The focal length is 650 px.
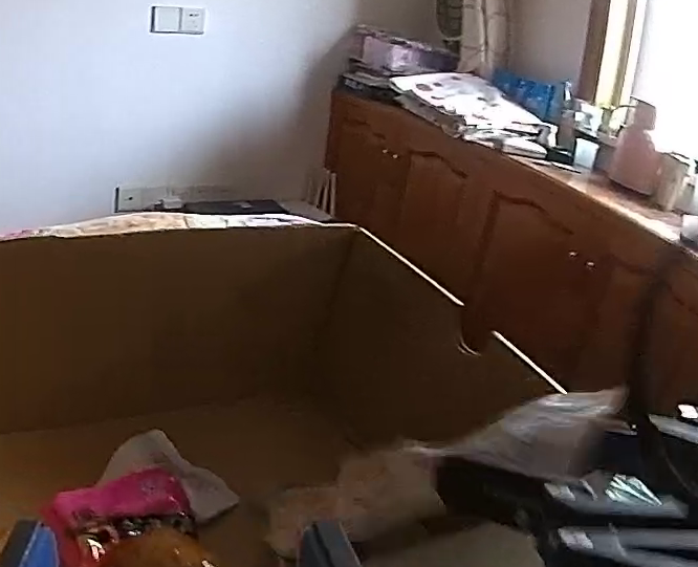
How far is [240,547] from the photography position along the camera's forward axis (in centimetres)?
30.7

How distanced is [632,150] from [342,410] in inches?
56.83

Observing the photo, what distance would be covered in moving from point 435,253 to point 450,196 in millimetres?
179

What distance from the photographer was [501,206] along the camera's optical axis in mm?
1658

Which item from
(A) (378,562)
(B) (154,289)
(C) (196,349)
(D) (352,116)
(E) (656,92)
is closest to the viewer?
(A) (378,562)

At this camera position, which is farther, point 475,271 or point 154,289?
point 475,271

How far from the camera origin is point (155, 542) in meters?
0.259

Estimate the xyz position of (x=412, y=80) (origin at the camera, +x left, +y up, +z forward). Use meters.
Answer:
(-0.210, 0.603, 1.860)

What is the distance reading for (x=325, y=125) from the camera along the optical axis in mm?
2277

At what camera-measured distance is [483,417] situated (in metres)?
0.319

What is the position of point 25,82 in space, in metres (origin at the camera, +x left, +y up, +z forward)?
(0.900, 0.620, 1.648)

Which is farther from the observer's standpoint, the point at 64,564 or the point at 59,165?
the point at 59,165

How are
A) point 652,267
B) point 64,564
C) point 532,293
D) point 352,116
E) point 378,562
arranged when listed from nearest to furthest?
1. point 378,562
2. point 64,564
3. point 652,267
4. point 532,293
5. point 352,116

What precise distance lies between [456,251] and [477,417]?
1.530 m

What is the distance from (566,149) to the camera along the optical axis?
1715 mm

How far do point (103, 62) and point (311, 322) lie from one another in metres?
1.654

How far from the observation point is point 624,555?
0.128 m

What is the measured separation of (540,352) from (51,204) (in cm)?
149.4

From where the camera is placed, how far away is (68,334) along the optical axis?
0.333 m

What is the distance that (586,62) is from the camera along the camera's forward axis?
1785 millimetres

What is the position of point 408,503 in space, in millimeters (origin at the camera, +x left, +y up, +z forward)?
(-22, -72, 207)

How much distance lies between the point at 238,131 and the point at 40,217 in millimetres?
712

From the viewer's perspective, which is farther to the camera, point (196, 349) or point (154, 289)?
point (196, 349)
